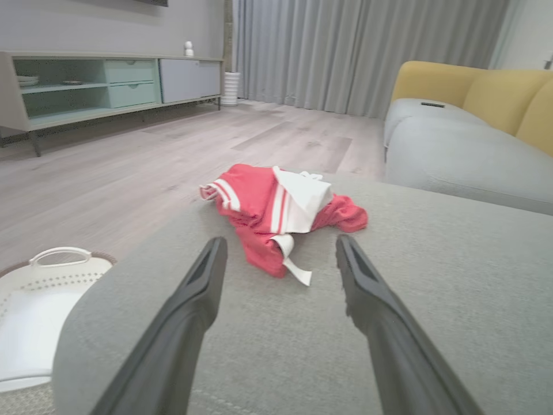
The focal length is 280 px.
* **the spot at pixel 347,23 depth from viewpoint:** 3.44 metres.
* **farther item, the spot at pixel 368,48 vs the spot at pixel 167,280:** The spot at pixel 368,48.
* **estimated depth of the spot at pixel 189,105:** 3.25 metres.
* **nearer the camera, the spot at pixel 461,169 or the spot at pixel 442,331:** The spot at pixel 442,331.
